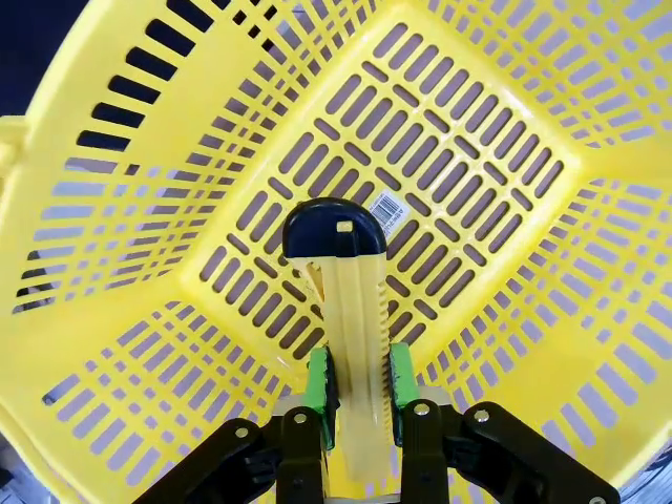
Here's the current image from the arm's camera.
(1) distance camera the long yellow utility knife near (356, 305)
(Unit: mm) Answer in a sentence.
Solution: The long yellow utility knife near (356, 305) has a depth from the camera of 130 mm.
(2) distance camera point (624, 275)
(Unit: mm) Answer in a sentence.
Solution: Point (624, 275) has a depth from the camera of 164 mm.
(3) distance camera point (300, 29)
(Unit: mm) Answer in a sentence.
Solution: Point (300, 29) has a depth from the camera of 183 mm.
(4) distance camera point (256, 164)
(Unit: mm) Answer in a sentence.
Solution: Point (256, 164) has a depth from the camera of 266 mm.
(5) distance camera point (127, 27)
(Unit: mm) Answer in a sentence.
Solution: Point (127, 27) has a depth from the camera of 98 mm.
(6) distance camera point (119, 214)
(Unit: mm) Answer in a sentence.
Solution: Point (119, 214) has a depth from the camera of 173 mm.
